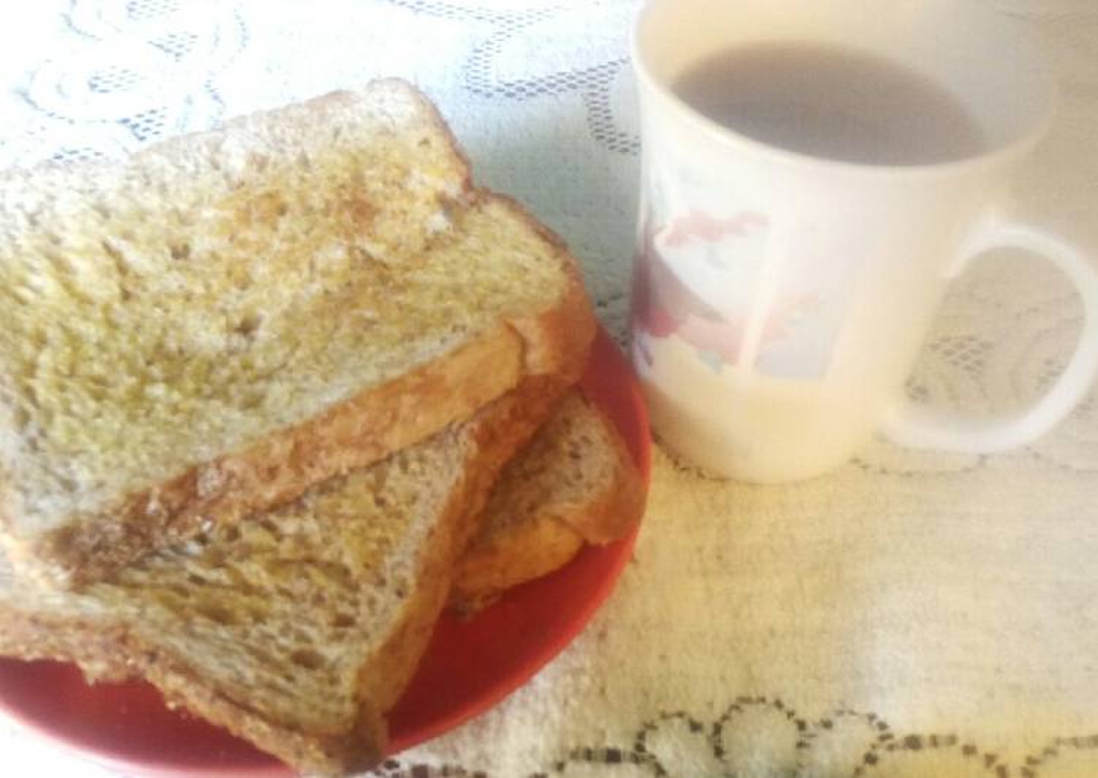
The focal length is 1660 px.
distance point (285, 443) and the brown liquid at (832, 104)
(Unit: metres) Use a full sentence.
In the real scene, point (285, 443) and the brown liquid at (832, 104) are separated by 0.133 m, point to point.
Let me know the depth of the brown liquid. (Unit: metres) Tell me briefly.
The brown liquid sits 0.347 m from the camera.
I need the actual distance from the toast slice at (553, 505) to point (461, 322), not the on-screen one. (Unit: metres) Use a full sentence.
A string stretched from the toast slice at (553, 505) to point (461, 322) would measure 0.048 m.
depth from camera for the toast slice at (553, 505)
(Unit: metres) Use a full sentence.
Relative to the camera, the toast slice at (553, 505) sits at a depth of 0.330 m.
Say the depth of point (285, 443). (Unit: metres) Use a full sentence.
Seen from the camera, point (285, 443) lies at a depth of 0.329 m.
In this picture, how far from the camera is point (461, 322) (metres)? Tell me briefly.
The z-distance from the camera to point (461, 322) is 0.353 m.
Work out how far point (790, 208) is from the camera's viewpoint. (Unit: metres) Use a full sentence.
The estimated depth of point (790, 208) from the camera is 0.306 m.
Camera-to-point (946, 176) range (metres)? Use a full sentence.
In this image, the depth of point (946, 176) is roughly 0.296 m.
